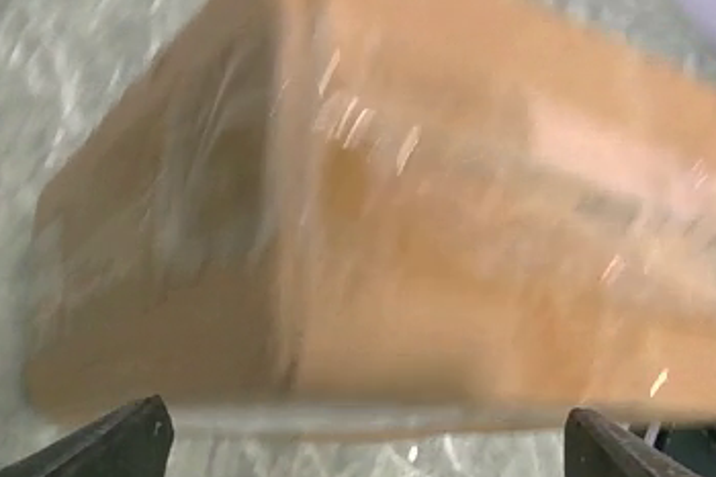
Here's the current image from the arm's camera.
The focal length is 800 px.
<question>Question for the scene: gripper goes 7 centimeters ahead in its facing direction — is the box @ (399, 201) still beyond it?
a: No
b: Yes</question>
<answer>a</answer>
<question>How far left or right should I steer the arm to line up with the box? Give it in centimeters.</question>
<answer>0.6 centimeters right</answer>
